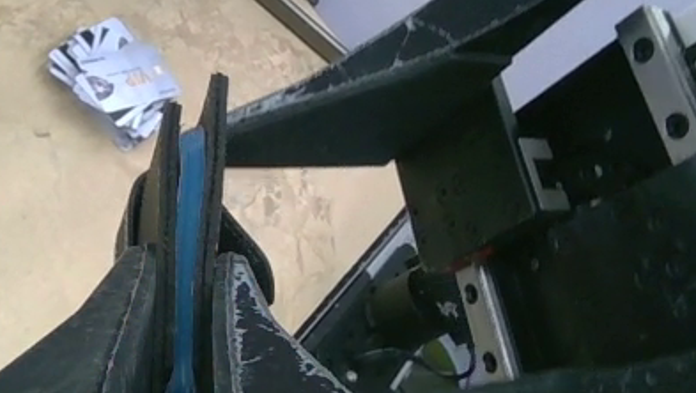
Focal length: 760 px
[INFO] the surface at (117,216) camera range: 0.59m
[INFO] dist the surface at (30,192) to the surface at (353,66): 0.42m
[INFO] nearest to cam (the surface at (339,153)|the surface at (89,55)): the surface at (339,153)
